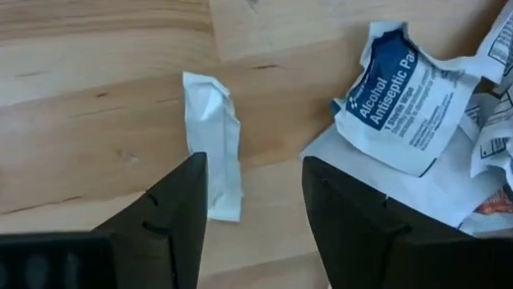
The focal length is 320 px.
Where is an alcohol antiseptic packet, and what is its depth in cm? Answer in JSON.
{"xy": [403, 102], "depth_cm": 11.6}
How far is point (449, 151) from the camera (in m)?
0.124
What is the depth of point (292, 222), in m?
0.136
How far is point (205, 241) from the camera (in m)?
0.136
